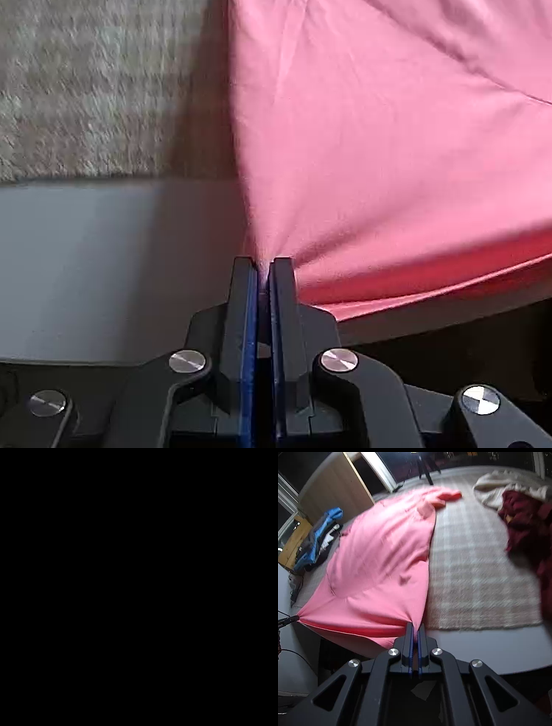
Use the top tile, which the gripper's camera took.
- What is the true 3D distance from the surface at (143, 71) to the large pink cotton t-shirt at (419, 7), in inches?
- 5.8 in.
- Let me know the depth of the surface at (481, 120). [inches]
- 7.9 in.
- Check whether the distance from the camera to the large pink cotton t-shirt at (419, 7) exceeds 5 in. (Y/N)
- Y.
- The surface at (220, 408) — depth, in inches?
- 3.0 in.
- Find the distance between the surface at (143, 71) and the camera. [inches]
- 7.5 in.
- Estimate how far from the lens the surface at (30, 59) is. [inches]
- 7.0 in.
